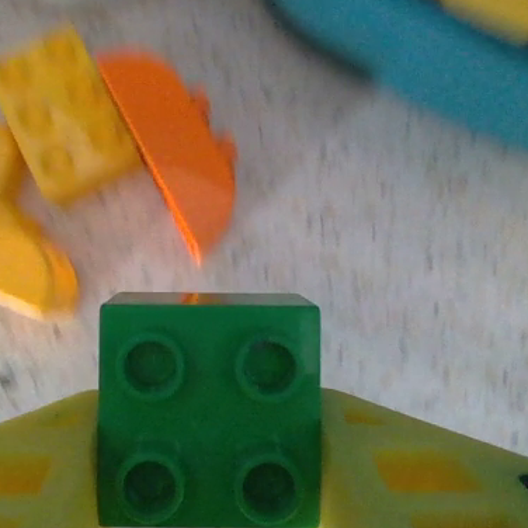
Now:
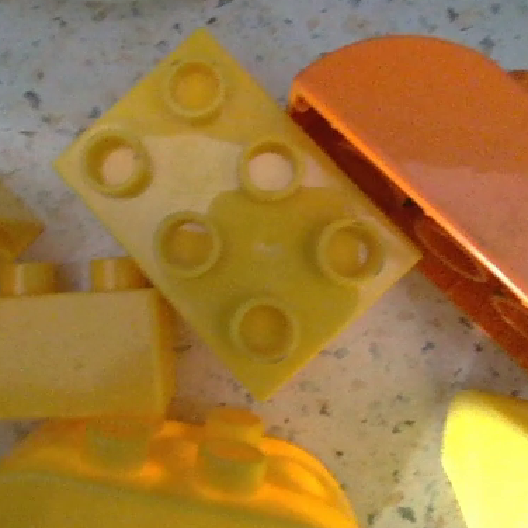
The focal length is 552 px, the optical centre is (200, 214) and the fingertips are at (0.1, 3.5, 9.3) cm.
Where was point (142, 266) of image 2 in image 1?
[12, 124]
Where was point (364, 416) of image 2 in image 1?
[107, 240]
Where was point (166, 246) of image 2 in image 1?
[26, 118]
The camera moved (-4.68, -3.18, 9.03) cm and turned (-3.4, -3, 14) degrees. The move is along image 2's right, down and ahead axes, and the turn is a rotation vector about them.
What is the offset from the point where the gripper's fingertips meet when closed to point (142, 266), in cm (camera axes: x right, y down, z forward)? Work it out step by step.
In image 1: (12, 124)
Lens distortion: small
Without the rotation = (12, 124) rotated by (3.4, 3, -14) degrees = (22, 137)
Parallax in y = 137 - 266 = -129 px
Pixels from centre = 137 - 214 = -77 px
Depth = (focal length * move down - pixels from centre * move ahead) / parallax = (552 * (-3.18) - (-77) * 9.03) / (-129) = (-1755.36 - (-695.31)) / (-129) = -1060.05 / (-129) = 8.2 cm
Right of the camera = (x - centre x) * depth / focal length = (142 - 200) * 8.2 / 552 = -0.9 cm
Down from the camera = (y - centre y) * depth / focal length = (266 - 214) * 8.2 / 552 = 0.8 cm
Offset = (right, down, depth) - fingertips = (-0.9, 0.8, 8.2) - (0.1, 3.5, 9.3) = (-1.0, -2.7, -1.1) cm
Would the fingertips close on that exact spot? no
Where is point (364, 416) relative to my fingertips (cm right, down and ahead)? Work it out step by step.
In image 1: (107, 240)
Lens distortion: small
Without the rotation = (107, 240) rotated by (3.4, 3, -14) degrees = (141, 225)
Parallax in x = 141 - 364 = -223 px
Pixels from centre = 141 - 200 = -59 px
Depth = (focal length * move right - pixels from centre * move ahead) / parallax = (552 * (-4.68) - (-59) * 9.03) / (-223) = (-2583.36 - (-532.77)) / (-223) = -2050.59 / (-223) = 9.2 cm
Right of the camera = (x - centre x) * depth / focal length = (364 - 200) * 9.2 / 552 = 2.7 cm
Down from the camera = (y - centre y) * depth / focal length = (416 - 214) * 9.2 / 552 = 3.4 cm
Offset = (right, down, depth) - fingertips = (2.7, 3.4, 9.2) - (0.1, 3.5, 9.3) = (2.6, -0.1, -0.1) cm
Would the fingertips close on that exact spot? maybe
